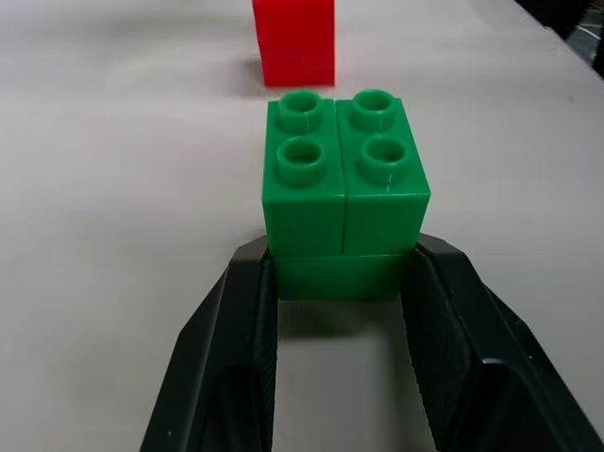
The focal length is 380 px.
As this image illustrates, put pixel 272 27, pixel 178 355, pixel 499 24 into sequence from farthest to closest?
pixel 499 24, pixel 272 27, pixel 178 355

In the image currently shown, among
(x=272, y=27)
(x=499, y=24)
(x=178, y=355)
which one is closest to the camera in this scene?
(x=178, y=355)

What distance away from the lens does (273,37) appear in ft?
0.49

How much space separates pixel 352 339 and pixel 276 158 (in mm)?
42

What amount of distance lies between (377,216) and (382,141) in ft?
0.05

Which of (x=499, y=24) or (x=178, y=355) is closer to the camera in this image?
(x=178, y=355)

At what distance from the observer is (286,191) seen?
0.243 feet

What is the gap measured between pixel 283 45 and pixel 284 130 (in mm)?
82

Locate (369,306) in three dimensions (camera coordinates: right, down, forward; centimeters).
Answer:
(1.5, 1.8, 8.7)

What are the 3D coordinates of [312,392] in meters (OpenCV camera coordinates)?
(0.002, 0.035, 0.079)

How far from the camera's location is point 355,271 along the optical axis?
0.291 feet

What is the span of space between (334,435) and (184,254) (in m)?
0.06

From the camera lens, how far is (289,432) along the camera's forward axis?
74 millimetres

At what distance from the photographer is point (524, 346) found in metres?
0.06

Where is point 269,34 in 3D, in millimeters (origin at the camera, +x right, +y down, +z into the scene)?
(-13, -75, 148)

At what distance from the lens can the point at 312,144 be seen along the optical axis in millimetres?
79

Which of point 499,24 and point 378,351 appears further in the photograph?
point 499,24

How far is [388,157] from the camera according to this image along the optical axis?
0.263 feet

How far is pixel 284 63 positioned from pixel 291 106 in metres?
0.08

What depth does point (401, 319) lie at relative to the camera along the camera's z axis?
8.4 cm

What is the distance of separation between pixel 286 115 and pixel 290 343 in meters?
0.05

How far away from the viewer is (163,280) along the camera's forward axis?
93 mm

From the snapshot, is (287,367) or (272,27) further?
(272,27)
